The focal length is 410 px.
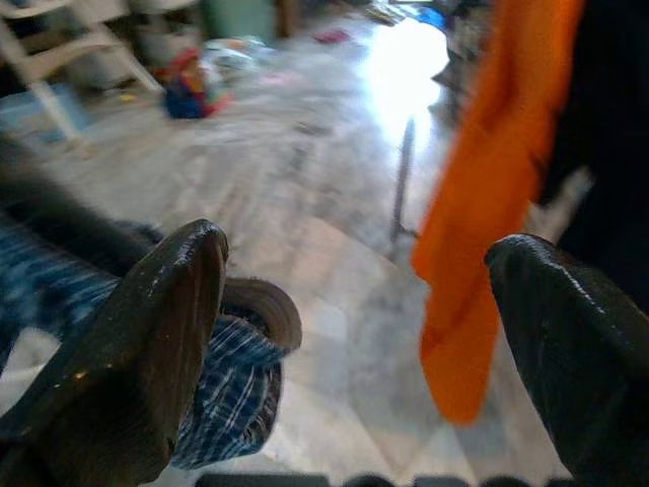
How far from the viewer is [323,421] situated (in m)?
0.806

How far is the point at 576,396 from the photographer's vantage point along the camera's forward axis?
0.227ft

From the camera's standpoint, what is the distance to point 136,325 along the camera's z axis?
0.200 feet

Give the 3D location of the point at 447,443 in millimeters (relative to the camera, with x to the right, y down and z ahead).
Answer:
(227, 376, 758)

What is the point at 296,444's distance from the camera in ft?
2.558

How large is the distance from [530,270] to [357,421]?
2.615 ft

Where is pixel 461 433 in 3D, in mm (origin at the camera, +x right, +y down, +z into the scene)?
(257, 362, 768)

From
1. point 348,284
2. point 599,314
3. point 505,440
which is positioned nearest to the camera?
point 599,314

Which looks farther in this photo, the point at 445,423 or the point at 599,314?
the point at 445,423

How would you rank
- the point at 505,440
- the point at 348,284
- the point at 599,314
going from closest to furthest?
the point at 599,314
the point at 505,440
the point at 348,284

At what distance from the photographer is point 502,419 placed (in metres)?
0.780

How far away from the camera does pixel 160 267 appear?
72mm

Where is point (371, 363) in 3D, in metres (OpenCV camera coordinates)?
(0.101, 0.265, 0.881)

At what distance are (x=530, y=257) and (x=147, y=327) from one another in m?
0.073

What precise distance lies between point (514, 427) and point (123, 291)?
2.858 ft

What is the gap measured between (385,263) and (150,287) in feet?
3.391

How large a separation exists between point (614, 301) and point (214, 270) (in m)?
0.076

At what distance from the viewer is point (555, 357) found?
7.4 centimetres

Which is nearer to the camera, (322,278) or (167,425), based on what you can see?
(167,425)

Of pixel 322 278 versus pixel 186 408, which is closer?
pixel 186 408

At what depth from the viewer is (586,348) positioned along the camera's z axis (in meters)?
0.066

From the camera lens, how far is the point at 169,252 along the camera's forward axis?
7.6 centimetres
